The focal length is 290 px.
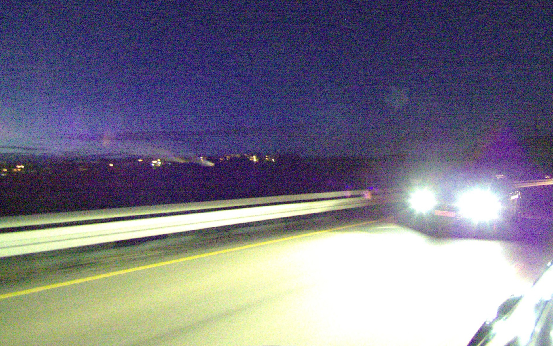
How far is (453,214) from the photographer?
286 inches

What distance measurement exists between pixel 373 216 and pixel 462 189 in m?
2.65

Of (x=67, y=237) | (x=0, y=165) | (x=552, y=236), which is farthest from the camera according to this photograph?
(x=67, y=237)

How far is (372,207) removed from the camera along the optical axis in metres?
10.8

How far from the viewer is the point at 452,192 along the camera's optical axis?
7.73 meters

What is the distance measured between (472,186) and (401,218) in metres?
2.24

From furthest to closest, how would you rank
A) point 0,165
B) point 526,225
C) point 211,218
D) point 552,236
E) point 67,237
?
1. point 67,237
2. point 211,218
3. point 0,165
4. point 526,225
5. point 552,236

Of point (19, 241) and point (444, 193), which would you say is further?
point (19, 241)

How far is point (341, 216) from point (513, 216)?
5299mm

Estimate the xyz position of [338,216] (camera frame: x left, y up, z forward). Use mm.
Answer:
(-2168, -1492, 9442)

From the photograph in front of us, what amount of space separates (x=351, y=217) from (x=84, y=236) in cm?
7372

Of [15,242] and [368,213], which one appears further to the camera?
[15,242]

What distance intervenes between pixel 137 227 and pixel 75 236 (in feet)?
92.7

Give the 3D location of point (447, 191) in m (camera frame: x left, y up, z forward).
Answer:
(-4.72, -0.56, 7.71)

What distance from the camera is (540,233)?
22.6 ft

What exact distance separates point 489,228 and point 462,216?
2.38 ft

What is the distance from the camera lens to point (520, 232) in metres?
7.09

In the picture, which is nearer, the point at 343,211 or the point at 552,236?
the point at 552,236

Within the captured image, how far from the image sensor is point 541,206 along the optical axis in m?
12.7

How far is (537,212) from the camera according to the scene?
1047 cm

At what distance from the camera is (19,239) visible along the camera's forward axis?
22197 mm

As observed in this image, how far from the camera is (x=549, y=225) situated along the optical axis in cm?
803

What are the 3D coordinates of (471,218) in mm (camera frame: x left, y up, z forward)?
(-4944, -1174, 7125)
